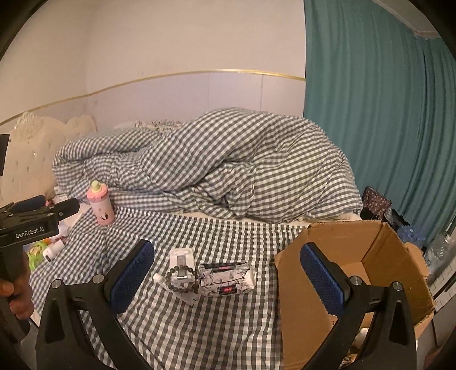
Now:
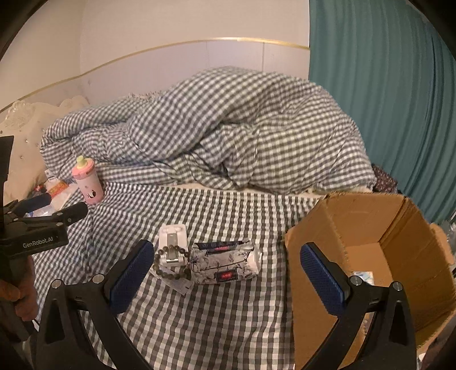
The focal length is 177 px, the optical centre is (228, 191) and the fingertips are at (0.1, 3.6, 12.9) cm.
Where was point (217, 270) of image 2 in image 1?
[220, 285]
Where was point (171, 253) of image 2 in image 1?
[181, 271]
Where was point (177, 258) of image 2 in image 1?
[186, 275]
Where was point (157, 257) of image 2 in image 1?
[169, 275]
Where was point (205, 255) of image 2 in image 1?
[210, 273]
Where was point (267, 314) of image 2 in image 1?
[260, 320]
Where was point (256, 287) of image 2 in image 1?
[252, 299]
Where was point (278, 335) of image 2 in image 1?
[270, 337]
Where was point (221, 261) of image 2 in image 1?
[223, 278]
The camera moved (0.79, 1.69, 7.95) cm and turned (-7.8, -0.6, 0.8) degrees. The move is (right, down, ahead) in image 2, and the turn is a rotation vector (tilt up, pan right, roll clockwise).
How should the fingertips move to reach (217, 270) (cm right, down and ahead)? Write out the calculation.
Match in image 1: (220, 285)
Lens distortion: too large to triangulate
Estimated depth ≈ 28.6 cm
Right of the camera ≈ -1.8 cm
Down from the camera ≈ 13.9 cm
From the fingertips = (right, down, depth) − fingertips = (-1.8, 13.9, 28.6) − (0.1, 3.6, 12.9) = (-1.9, 10.3, 15.7) cm
Between the fingers? no
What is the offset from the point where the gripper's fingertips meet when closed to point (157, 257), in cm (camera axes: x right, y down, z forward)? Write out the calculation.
Match in image 1: (169, 275)
Lens distortion: significant, but it mostly cancels in the depth
Without the rotation = (169, 275) rotated by (7.8, 0.6, -0.8) degrees = (175, 248)
Disparity in x = 175 − 157 = 18 px
Pixels from centre = 175 − 228 = -53 px
Depth = (focal length × move right − pixels from centre × move ahead) / disparity = (177 × 0.79 − (-53) × 7.95) / 18 = (139.83 − (-421.35)) / 18 = 561.18 / 18 = 31.2 cm
Right of the camera ≈ -13.9 cm
Down from the camera ≈ 13.2 cm
From the fingertips = (right, down, depth) − fingertips = (-13.9, 13.2, 31.2) − (0.1, 3.6, 12.9) = (-14.0, 9.6, 18.3) cm
Between the fingers? no
